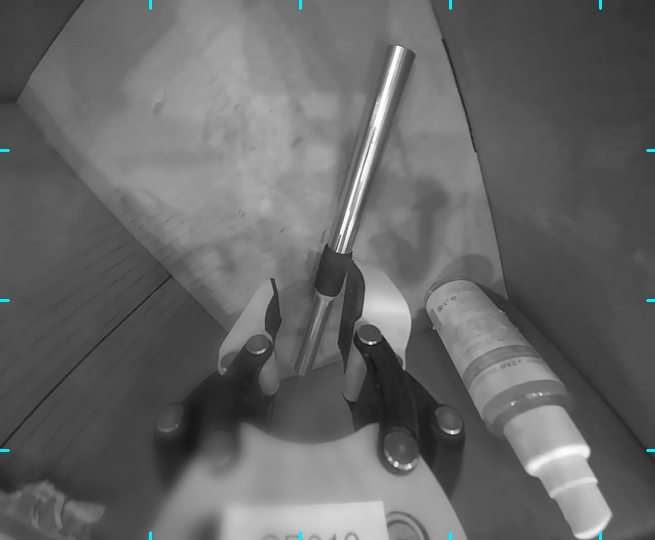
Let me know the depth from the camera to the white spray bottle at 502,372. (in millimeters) 118
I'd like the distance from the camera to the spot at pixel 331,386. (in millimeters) 216
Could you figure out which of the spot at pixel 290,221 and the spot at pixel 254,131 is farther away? spot at pixel 290,221
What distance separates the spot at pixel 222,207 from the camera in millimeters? 167
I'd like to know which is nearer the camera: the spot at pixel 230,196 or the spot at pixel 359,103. spot at pixel 359,103
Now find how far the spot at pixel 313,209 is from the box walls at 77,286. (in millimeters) 144
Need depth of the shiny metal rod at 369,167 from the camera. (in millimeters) 144
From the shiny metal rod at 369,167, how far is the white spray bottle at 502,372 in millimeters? 129
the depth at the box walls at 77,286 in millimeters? 132
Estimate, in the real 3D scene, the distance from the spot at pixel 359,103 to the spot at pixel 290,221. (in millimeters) 84
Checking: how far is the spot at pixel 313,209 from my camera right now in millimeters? 167
